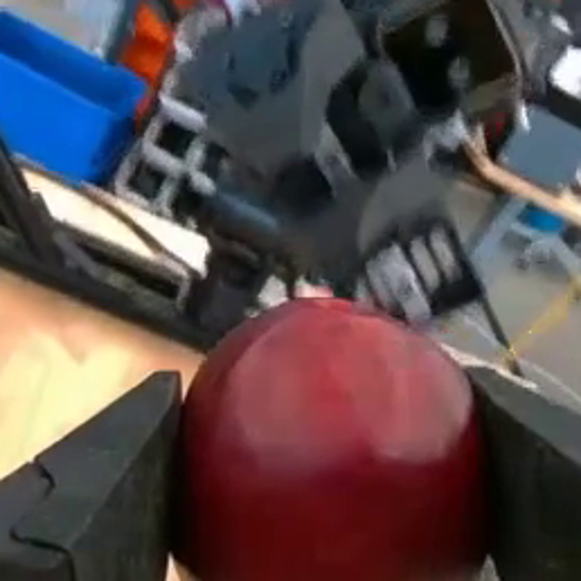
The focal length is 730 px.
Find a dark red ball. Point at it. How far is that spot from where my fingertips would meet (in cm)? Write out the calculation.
Where the fingertips would meet: at (316, 399), depth ≈ 10.9 cm
Dark red ball: at (329, 550), depth ≈ 8.5 cm
Forward = object depth − fingertip depth = 8.5 − 10.9 = -2.4 cm
Right of the fingertips ≈ -0.1 cm
Down from the fingertips ≈ 1.3 cm
Distance = √(forward² + right² + down²) = √((-2.4)² + (-0.1)² + 1.3²) = 2.7 cm
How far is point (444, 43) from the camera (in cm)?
27.2
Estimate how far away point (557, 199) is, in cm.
208.1
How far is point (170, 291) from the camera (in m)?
0.60
